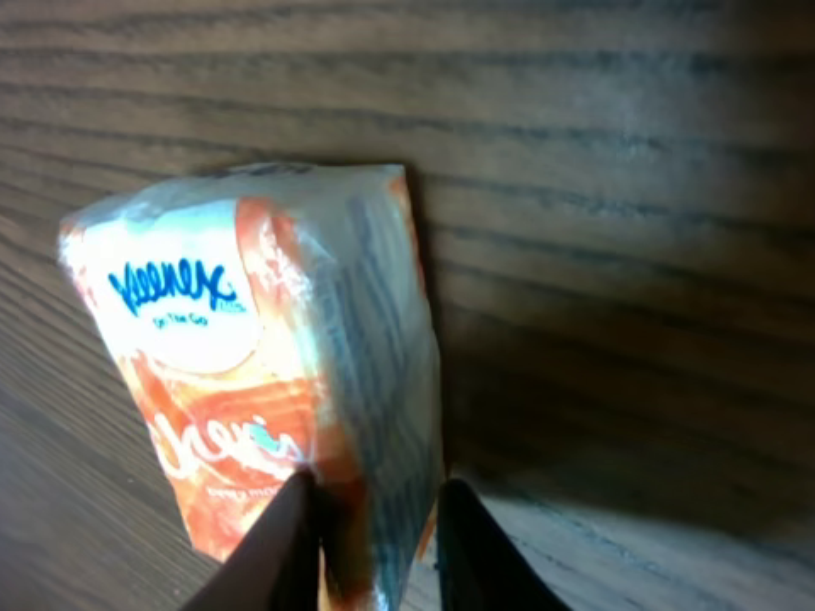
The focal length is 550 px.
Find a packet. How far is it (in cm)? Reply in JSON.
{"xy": [241, 269], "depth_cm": 7.3}
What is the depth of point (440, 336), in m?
0.091
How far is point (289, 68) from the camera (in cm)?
8.6
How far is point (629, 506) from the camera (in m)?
0.085
